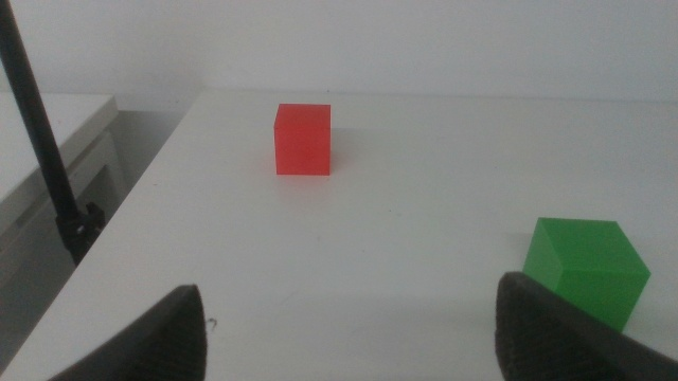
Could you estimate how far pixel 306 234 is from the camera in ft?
1.222

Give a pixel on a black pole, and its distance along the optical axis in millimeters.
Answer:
[43, 138], 415 millimeters

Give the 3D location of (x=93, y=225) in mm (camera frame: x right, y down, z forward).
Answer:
(-238, 31, 457)

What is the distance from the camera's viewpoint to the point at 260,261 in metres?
0.343

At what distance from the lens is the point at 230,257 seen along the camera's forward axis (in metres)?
0.347

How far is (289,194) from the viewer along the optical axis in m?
0.420

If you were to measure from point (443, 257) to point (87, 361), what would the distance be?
0.965 ft

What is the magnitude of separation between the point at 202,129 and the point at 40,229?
184 mm

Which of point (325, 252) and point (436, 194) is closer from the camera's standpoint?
point (325, 252)

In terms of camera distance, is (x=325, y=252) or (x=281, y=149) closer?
(x=325, y=252)

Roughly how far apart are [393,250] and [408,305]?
57 mm

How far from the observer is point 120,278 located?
32.8cm

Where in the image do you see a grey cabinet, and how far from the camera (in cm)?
[93,182], 57.9 cm

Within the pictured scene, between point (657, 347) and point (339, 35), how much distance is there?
460mm

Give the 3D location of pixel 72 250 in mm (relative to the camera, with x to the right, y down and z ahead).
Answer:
(-255, 54, 453)

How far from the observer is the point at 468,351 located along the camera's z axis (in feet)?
0.914

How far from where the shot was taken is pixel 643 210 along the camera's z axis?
40.6 centimetres

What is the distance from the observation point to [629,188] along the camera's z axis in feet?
1.425

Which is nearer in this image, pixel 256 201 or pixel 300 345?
pixel 300 345
